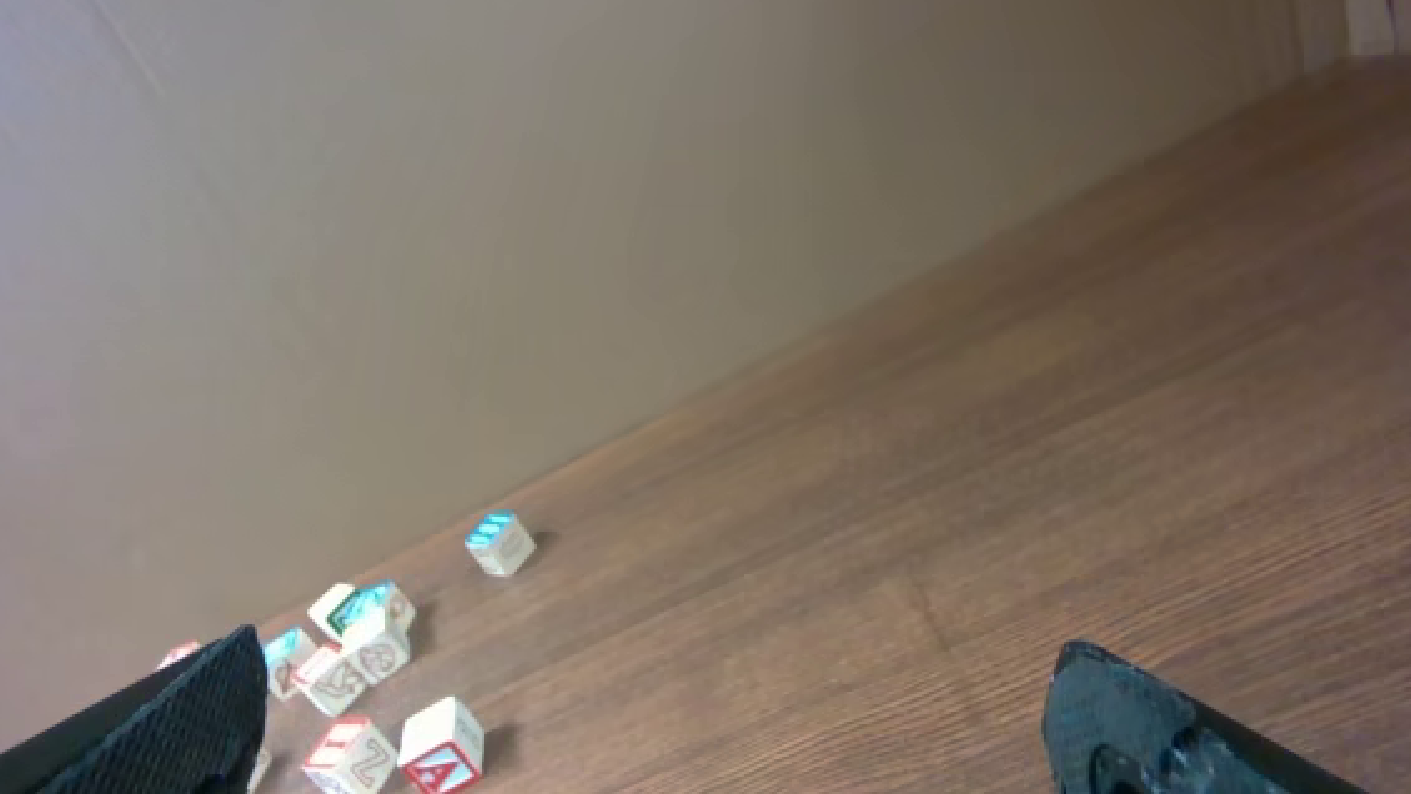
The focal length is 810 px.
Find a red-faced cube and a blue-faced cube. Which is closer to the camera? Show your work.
Red-faced cube: pixel (445, 737), depth ≈ 37.7 cm
Blue-faced cube: pixel (500, 545), depth ≈ 54.0 cm
Comparison: 37.7 < 54.0
Closer to the camera: red-faced cube
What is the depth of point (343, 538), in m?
0.665
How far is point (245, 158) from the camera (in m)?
0.550
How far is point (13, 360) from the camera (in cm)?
58.6
